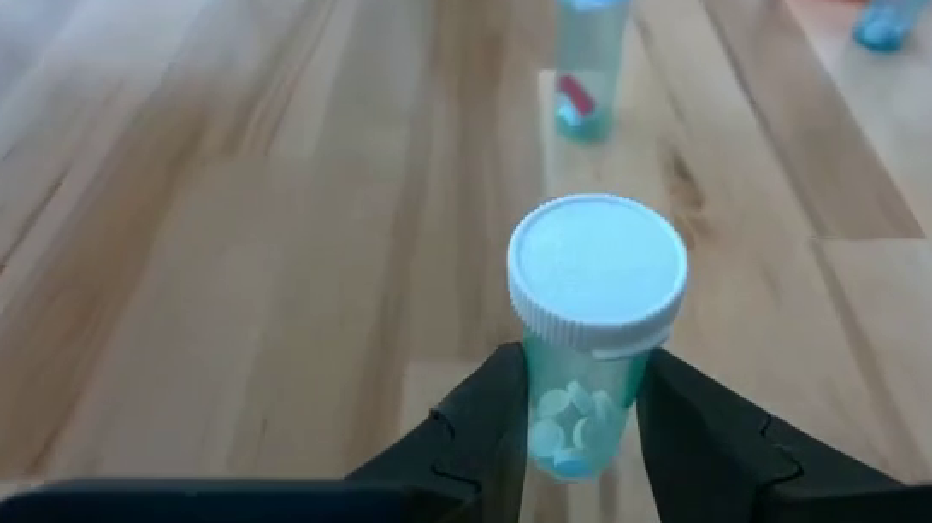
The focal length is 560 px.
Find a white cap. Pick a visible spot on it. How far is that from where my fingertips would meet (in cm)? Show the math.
Where the fingertips would meet: at (592, 373), depth: about 11.0 cm
White cap: at (595, 253), depth: about 8.1 cm
Forward = object depth - fingertip depth = 8.1 - 11.0 = -2.9 cm
Right of the fingertips: about -0.2 cm
Down from the fingertips: about -2.2 cm
Straight-line distance = sqrt(forward^2 + right^2 + down^2) = sqrt((-2.9)^2 + (-0.2)^2 + (-2.2)^2) = 3.6 cm
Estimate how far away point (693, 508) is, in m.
0.077
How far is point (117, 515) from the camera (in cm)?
3.4
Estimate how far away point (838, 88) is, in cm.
24.2
